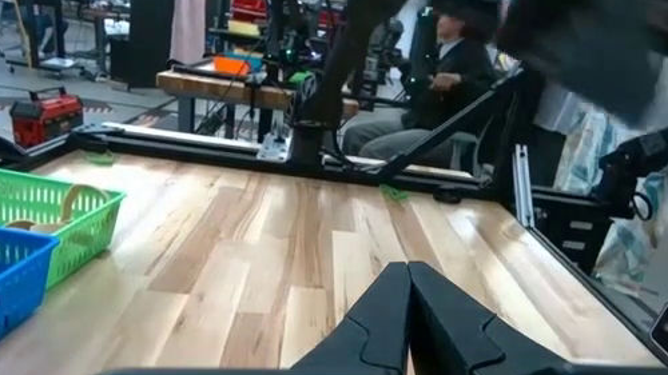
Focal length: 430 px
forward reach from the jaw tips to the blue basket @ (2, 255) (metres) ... 0.20
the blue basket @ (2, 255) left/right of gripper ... left
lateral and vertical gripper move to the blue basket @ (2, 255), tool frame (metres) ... left: 0.30 / down: 0.09
